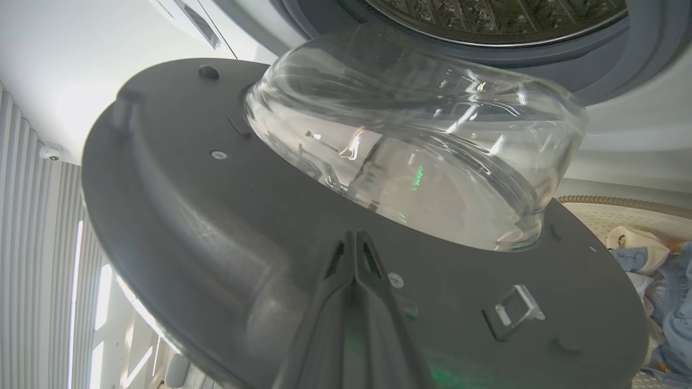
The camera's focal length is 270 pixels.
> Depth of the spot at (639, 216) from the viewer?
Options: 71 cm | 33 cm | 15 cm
33 cm
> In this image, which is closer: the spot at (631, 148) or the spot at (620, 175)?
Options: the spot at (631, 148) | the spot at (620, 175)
the spot at (631, 148)
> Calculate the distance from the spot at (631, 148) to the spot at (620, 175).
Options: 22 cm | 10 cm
10 cm
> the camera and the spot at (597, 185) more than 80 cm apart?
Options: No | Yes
No
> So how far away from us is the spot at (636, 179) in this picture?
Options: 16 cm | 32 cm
32 cm
